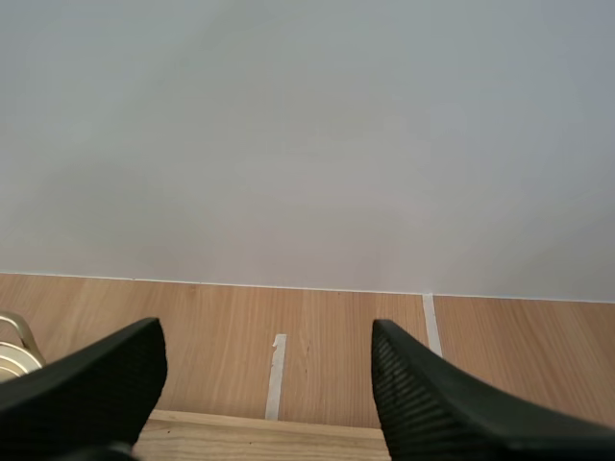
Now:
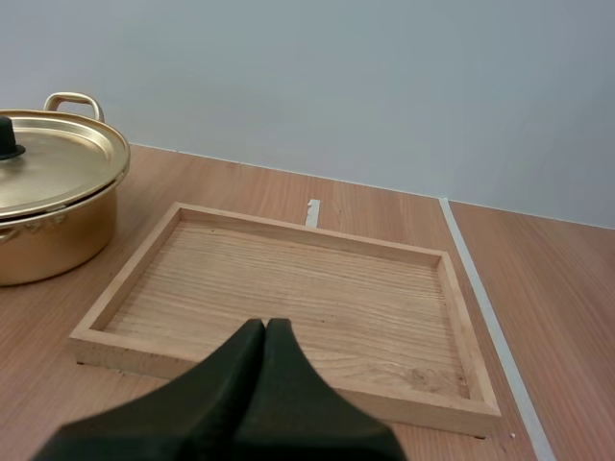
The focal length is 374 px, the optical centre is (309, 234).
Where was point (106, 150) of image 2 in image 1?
hidden
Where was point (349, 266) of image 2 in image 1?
out of view
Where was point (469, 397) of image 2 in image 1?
out of view
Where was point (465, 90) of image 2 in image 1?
[435, 216]
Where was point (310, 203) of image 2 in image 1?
[276, 342]
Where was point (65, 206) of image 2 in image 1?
out of view
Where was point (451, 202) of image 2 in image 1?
[436, 298]
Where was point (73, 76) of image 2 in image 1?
[0, 237]
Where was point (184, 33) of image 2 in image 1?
[92, 198]
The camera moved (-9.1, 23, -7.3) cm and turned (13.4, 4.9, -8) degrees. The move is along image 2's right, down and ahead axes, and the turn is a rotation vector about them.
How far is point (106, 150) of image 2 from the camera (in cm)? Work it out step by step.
Same point in image 1: hidden, so can't triangulate
Depth ≈ 31.3 cm
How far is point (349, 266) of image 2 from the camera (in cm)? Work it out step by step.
Same point in image 1: out of view, so can't triangulate
Depth ≈ 33.3 cm
